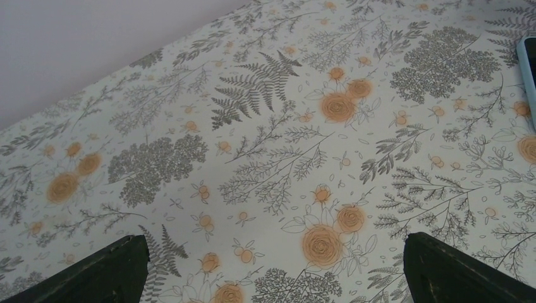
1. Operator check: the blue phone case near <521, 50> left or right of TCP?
Right.
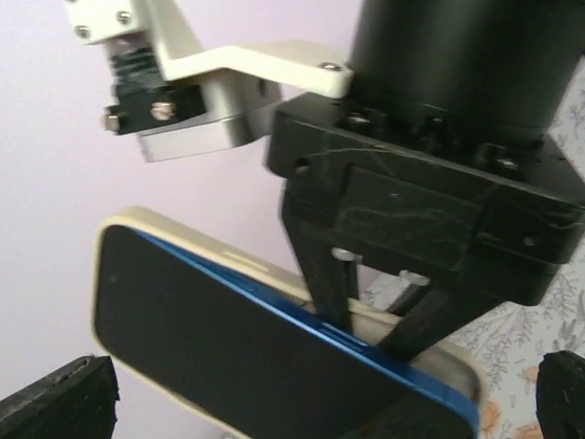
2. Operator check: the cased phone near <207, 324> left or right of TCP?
Left.
